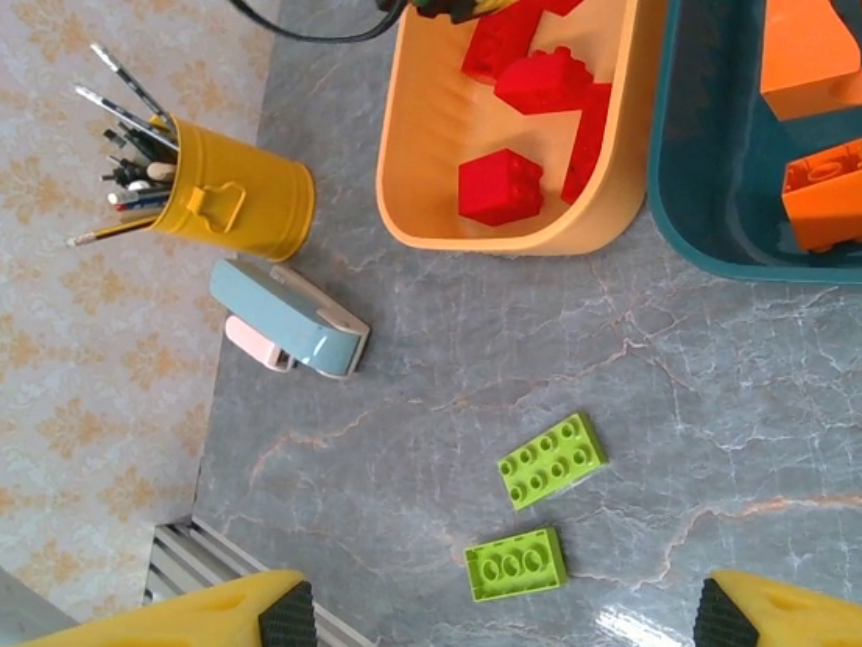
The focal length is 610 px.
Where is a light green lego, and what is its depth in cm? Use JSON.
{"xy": [521, 565], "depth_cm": 34.9}
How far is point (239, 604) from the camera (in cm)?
7.8
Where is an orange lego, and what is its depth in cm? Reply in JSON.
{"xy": [830, 190], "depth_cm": 24.4}
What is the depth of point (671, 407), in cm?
31.1
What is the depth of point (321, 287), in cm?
50.8
